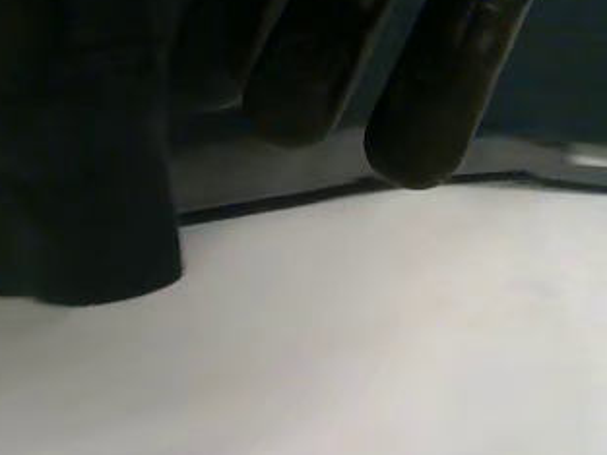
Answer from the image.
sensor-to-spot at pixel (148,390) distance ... 25 cm
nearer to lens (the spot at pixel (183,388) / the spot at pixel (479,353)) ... the spot at pixel (183,388)
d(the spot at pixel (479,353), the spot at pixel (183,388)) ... 11 cm
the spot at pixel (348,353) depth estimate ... 28 cm
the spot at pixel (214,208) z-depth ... 27 cm
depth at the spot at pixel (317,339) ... 28 cm
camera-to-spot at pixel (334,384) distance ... 28 cm
